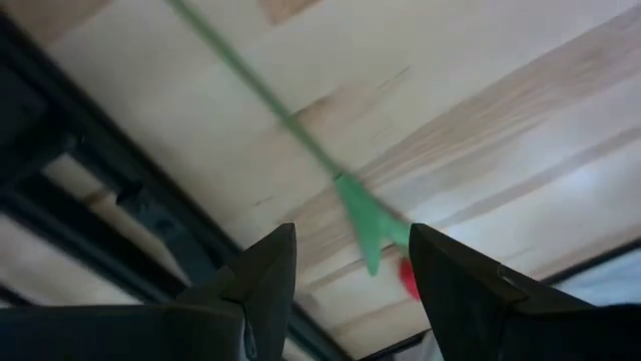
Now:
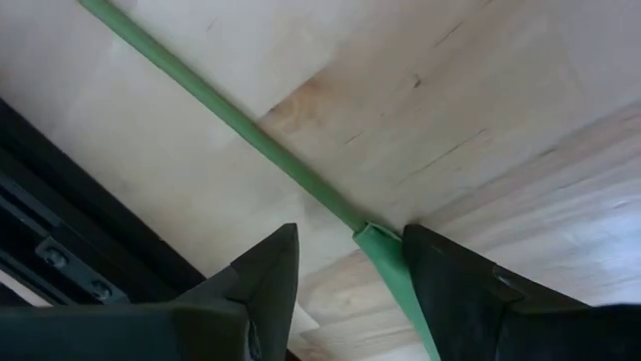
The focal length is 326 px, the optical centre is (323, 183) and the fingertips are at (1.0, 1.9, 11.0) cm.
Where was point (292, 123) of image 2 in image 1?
[309, 119]
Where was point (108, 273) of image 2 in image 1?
[174, 214]
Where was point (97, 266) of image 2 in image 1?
[168, 209]
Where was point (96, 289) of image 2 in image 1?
[164, 226]
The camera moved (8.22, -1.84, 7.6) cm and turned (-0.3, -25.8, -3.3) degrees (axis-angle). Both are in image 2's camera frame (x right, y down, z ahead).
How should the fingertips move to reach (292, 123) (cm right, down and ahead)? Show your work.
Match in image 1: (309, 119)
Lens distortion: small
Without the rotation = (309, 119) rotated by (0.3, 25.8, 3.3) degrees = (468, 115)
Shift in x = 468 - 292 = 176 px
Pixels from centre = 468 - 323 = 145 px
Depth = (focal length × move right - pixels from centre × move ahead) / shift = (326 × 8.22 - 145 × 7.6) / 176 = (2679.72 - 1102) / 176 = 1577.72 / 176 = 9.0 cm
Right of the camera = (x - centre x) × depth / focal length = (292 - 323) × 9.0 / 326 = -0.9 cm
Down from the camera = (y - centre y) × depth / focal length = (123 - 183) × 9.0 / 326 = -1.7 cm
Offset = (right, down, depth) - fingertips = (-0.9, -1.7, 9.0) - (1.0, 1.9, 11.0) = (-1.9, -3.6, -2.0) cm
Between the fingers? no
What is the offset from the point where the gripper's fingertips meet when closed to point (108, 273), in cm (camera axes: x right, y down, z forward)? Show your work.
Match in image 1: (174, 214)
Lens distortion: small
Without the rotation = (174, 214) rotated by (0.3, 25.8, 3.3) degrees = (329, 206)
Shift in x = 329 - 108 = 221 px
Pixels from centre = 329 - 323 = 6 px
Depth = (focal length × move right - pixels from centre × move ahead) / shift = (326 × 8.22 - 6 × 7.6) / 221 = (2679.72 - 45.6) / 221 = 2634.12 / 221 = 11.9 cm
Right of the camera ≈ -8.0 cm
Down from the camera ≈ 3.3 cm
Offset = (right, down, depth) - fingertips = (-8.0, 3.3, 11.9) - (1.0, 1.9, 11.0) = (-9.0, 1.4, 0.9) cm
Between the fingers? no
